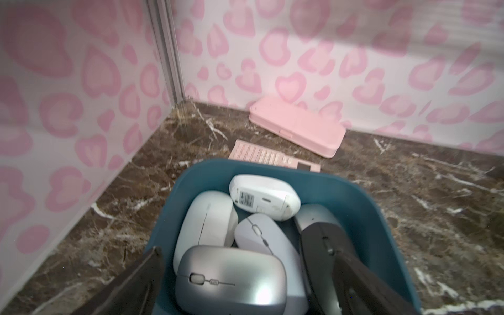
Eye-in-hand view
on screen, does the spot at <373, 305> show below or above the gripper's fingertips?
below
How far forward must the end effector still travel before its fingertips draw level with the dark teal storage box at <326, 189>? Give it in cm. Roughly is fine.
~14 centimeters
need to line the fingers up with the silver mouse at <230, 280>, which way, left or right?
left
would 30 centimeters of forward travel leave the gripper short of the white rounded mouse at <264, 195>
no
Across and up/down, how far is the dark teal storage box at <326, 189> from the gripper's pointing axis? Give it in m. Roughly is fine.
right: 0.12 meters, down: 0.07 meters
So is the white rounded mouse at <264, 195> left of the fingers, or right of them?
right
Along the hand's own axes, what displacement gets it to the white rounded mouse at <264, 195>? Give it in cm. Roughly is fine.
right: 2 centimeters, down: 6 centimeters, forward: 12 centimeters
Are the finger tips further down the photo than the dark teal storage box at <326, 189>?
yes
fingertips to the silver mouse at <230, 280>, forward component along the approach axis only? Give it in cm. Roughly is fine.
~4 centimeters
